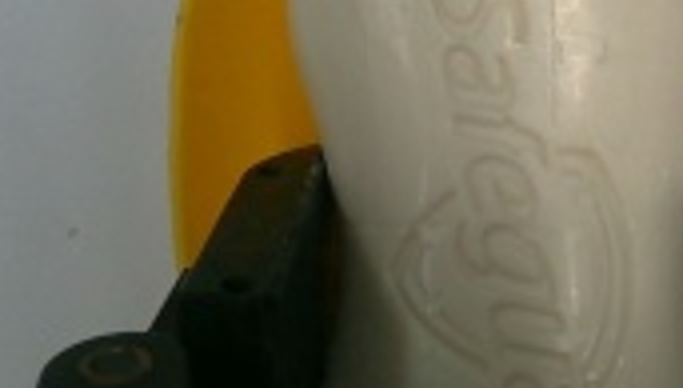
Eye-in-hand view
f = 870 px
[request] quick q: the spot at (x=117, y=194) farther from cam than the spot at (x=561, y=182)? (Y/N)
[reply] Y
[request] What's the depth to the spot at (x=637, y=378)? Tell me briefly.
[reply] Maybe 6.9 cm.
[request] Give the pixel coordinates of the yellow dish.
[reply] (x=237, y=42)
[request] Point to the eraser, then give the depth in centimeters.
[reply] No eraser in view, so I can't say.
